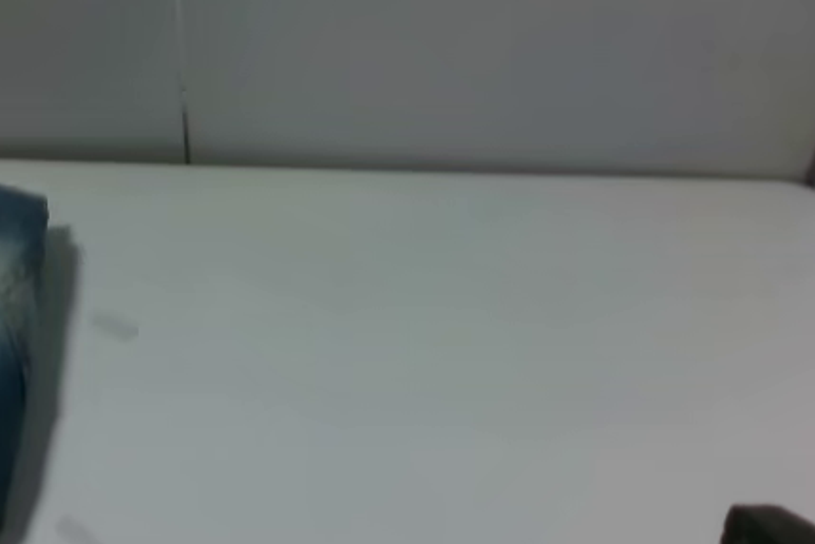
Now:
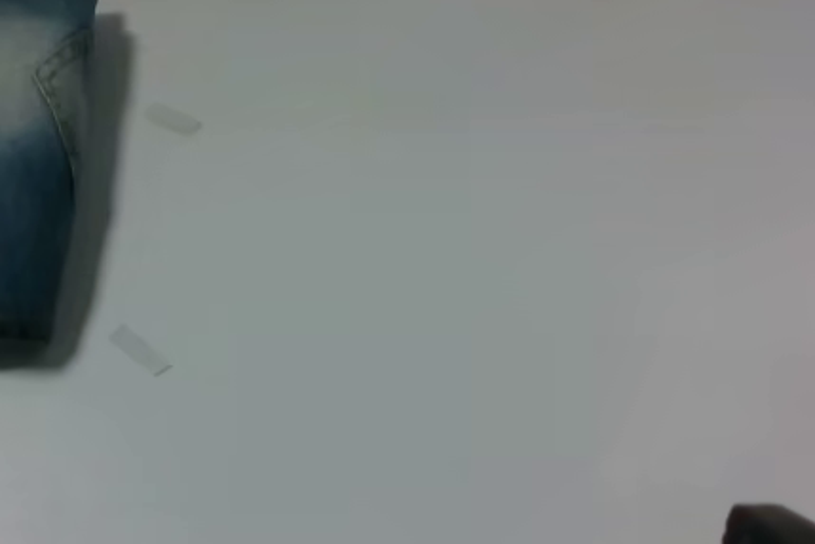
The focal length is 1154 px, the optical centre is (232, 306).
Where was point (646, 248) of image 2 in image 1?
[520, 442]
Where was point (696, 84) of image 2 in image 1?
[561, 297]
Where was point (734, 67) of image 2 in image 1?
[593, 282]
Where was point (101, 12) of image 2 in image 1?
[51, 226]
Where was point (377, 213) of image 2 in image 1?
[290, 411]
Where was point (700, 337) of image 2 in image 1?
[564, 523]
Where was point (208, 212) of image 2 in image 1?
[143, 409]
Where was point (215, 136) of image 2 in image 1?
[150, 340]
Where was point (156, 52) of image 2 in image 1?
[99, 263]
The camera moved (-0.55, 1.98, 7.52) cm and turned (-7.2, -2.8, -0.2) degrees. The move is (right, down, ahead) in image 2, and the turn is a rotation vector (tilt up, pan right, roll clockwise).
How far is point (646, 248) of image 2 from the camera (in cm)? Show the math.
In image 1: (520, 442)
Lens distortion: small
Without the rotation = (520, 442) rotated by (7.2, 2.8, 0.2) degrees = (578, 298)
Disparity in x = 578 - 646 = -68 px
Pixels from centre = 578 - 232 = 346 px
Depth = (focal length * move right - pixels from centre * move ahead) / disparity = (1154 * (-0.55) - 346 * 7.52) / (-68) = (-634.7 - 2601.92) / (-68) = -3236.62 / (-68) = 47.6 cm
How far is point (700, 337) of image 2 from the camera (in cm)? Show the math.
In image 1: (564, 523)
Lens distortion: small
Without the rotation = (564, 523) rotated by (7.2, 2.8, 0.2) degrees = (620, 379)
Disparity in x = 620 - 700 = -80 px
Pixels from centre = 620 - 232 = 388 px
Depth = (focal length * move right - pixels from centre * move ahead) / disparity = (1154 * (-0.55) - 388 * 7.52) / (-80) = (-634.7 - 2917.76) / (-80) = -3552.46 / (-80) = 44.4 cm
